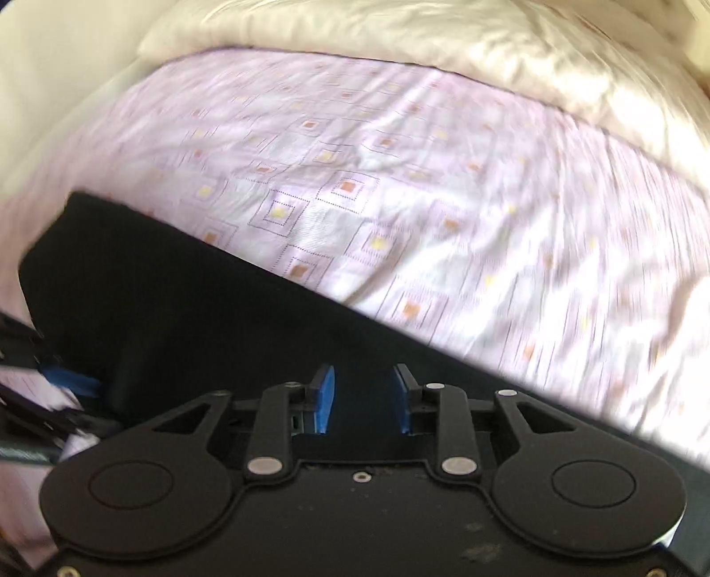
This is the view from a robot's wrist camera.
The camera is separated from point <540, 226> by 8.8 in.
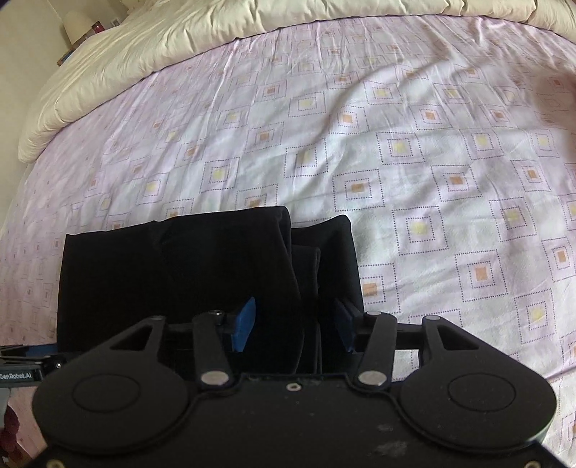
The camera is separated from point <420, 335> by 3.3 in.
